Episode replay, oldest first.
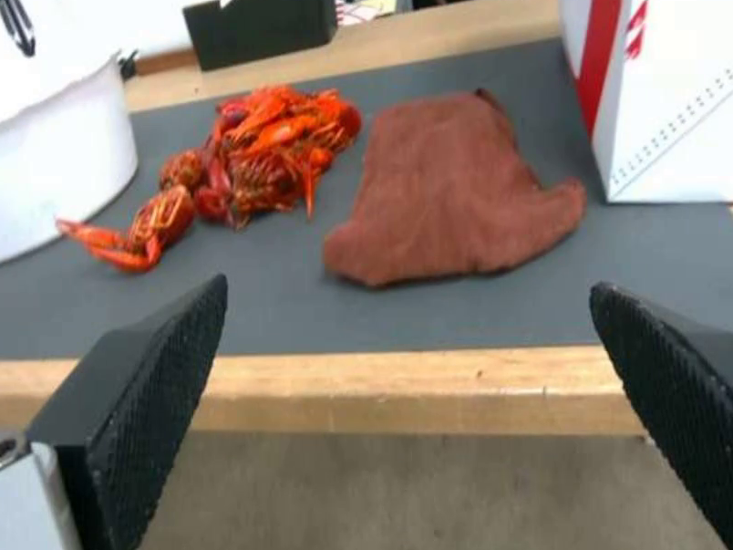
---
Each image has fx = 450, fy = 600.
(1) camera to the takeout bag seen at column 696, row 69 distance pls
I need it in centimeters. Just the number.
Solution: 24.2
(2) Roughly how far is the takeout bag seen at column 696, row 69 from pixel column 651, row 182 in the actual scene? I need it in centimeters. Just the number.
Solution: 5.4
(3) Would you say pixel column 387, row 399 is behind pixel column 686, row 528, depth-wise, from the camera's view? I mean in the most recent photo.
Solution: No
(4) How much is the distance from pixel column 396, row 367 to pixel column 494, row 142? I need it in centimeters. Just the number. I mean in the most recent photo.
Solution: 15.8
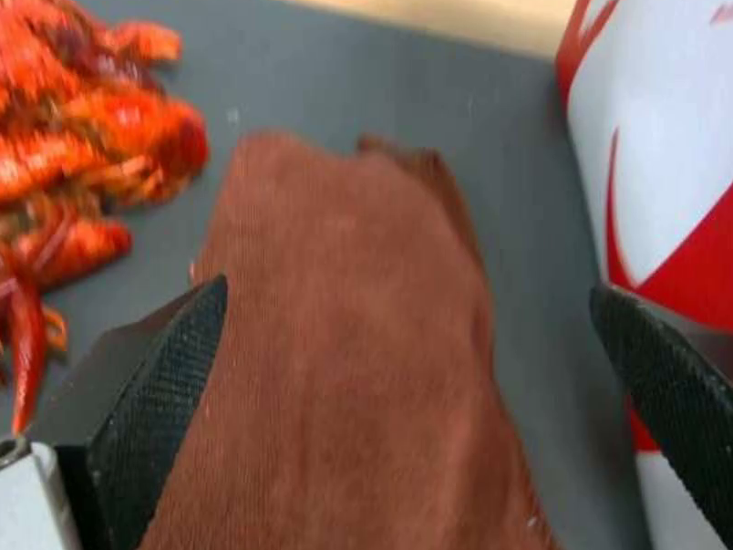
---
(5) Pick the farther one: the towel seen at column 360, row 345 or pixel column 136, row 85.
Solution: pixel column 136, row 85
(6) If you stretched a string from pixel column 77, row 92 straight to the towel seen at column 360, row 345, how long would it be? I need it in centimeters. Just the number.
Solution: 13.8
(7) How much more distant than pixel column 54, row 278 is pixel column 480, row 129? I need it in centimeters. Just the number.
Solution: 12.8
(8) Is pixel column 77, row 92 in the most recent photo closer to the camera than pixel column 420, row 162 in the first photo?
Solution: Yes
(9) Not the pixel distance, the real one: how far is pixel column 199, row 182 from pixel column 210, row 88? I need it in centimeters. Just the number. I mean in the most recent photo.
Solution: 7.1
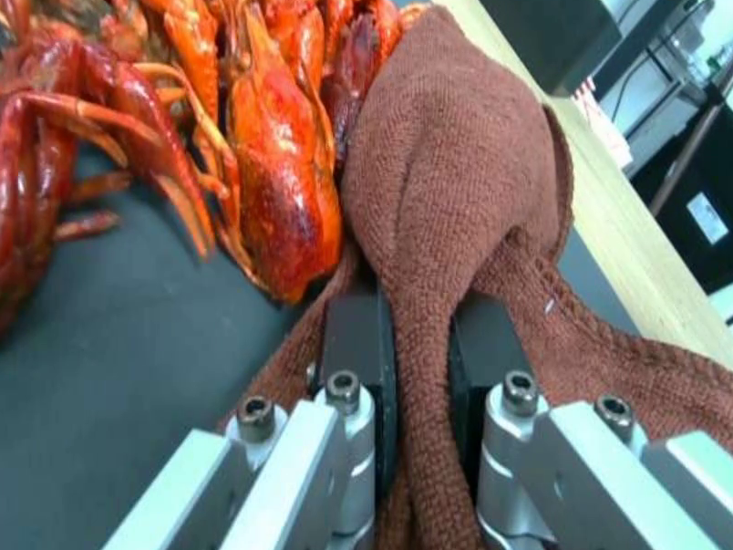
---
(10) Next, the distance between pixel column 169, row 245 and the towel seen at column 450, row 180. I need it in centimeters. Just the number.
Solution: 7.8
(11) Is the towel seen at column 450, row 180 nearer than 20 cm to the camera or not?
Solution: Yes
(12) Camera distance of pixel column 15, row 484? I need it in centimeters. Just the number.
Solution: 8.3
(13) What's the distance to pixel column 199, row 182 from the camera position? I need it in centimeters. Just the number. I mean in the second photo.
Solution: 22.2
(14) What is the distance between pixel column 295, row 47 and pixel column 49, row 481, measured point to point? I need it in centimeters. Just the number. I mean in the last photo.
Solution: 11.8
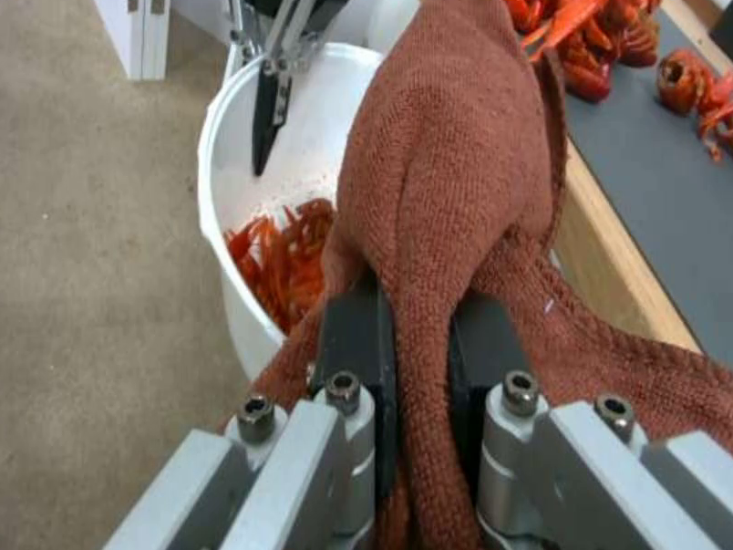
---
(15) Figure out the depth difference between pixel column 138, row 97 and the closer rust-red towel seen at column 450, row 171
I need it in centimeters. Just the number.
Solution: 106.1
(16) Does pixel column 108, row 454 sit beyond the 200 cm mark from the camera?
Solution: No
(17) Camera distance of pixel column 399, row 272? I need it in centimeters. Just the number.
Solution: 11.1
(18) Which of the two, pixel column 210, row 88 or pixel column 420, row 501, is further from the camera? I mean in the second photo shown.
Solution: pixel column 210, row 88
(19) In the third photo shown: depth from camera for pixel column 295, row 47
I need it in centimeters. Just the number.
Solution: 15.5
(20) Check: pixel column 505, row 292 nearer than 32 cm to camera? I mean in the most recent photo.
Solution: Yes
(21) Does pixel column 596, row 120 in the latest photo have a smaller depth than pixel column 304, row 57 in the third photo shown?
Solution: No
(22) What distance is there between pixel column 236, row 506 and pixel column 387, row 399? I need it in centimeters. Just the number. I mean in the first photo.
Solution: 104.3
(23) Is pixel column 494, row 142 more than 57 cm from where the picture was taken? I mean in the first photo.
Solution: No
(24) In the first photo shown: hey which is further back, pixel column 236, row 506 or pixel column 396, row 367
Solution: pixel column 236, row 506
